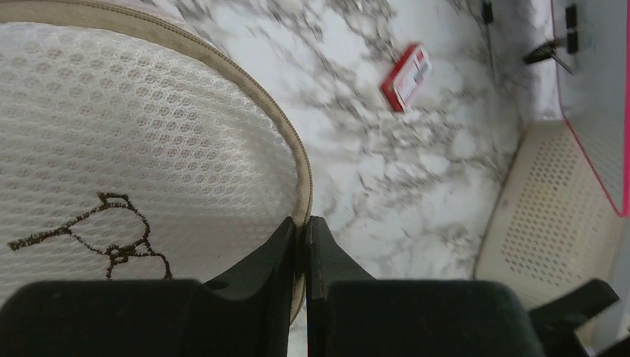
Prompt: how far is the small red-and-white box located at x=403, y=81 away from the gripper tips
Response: 24.4 centimeters

